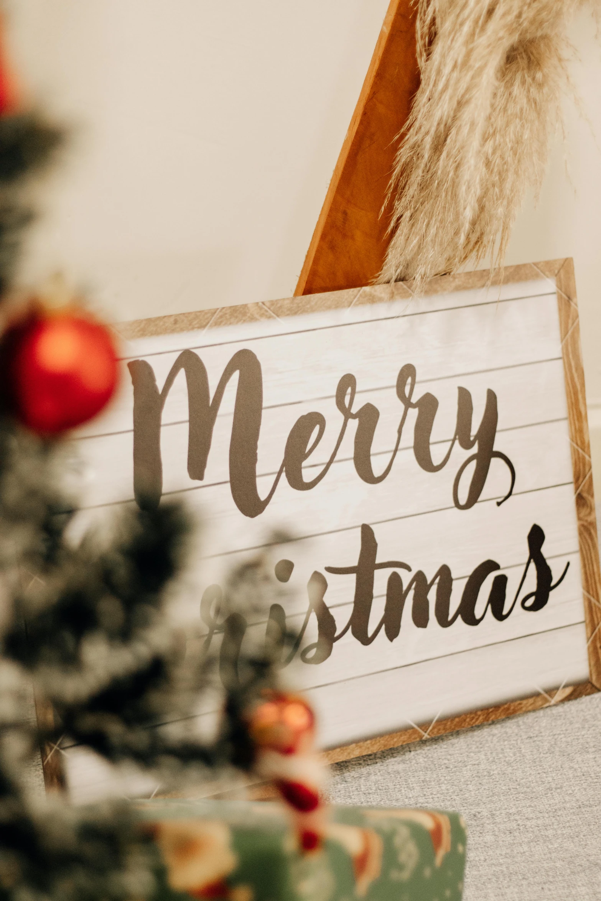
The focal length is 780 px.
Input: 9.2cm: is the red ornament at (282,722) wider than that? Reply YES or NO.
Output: NO
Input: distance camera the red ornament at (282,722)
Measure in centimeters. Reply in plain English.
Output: 48.5cm or so.
